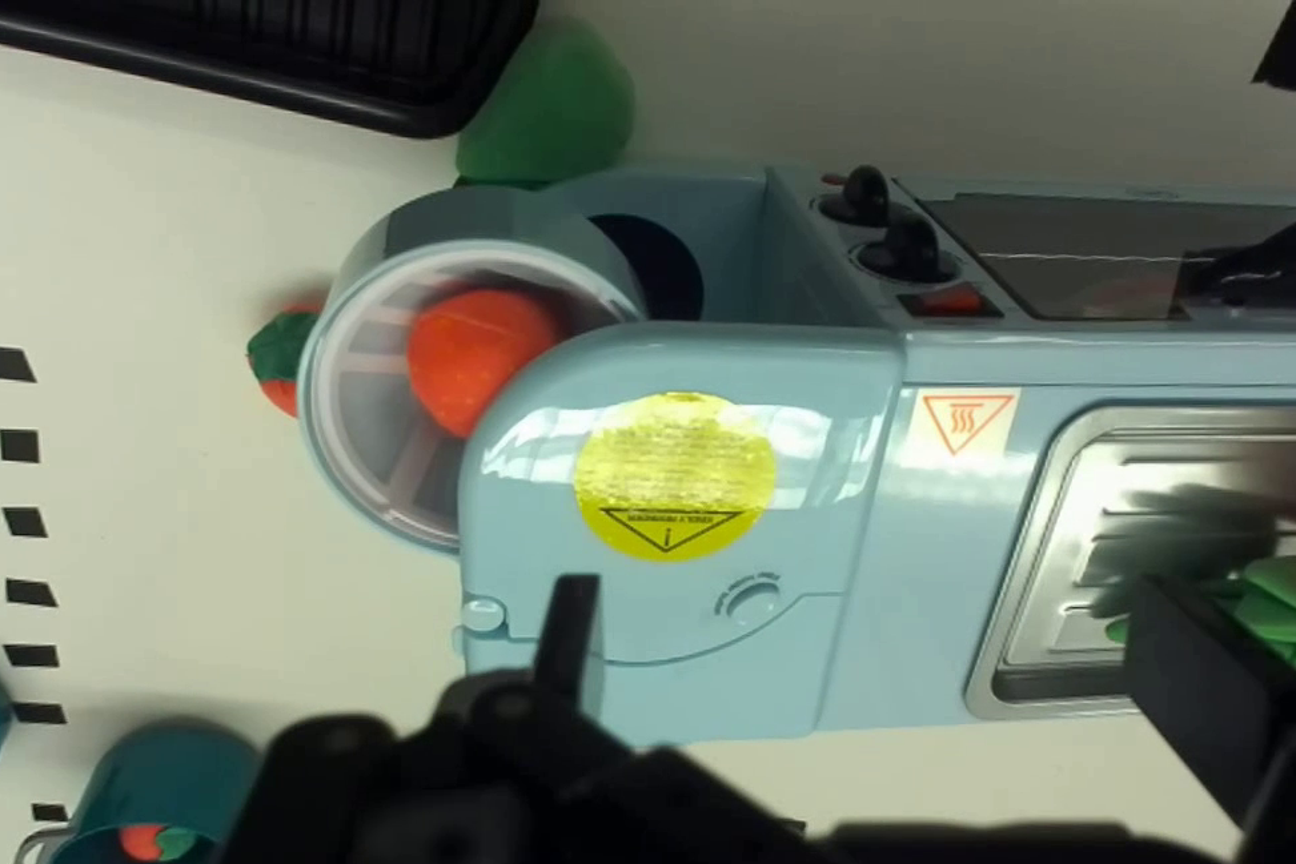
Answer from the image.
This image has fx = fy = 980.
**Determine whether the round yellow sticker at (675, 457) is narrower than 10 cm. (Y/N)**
Y

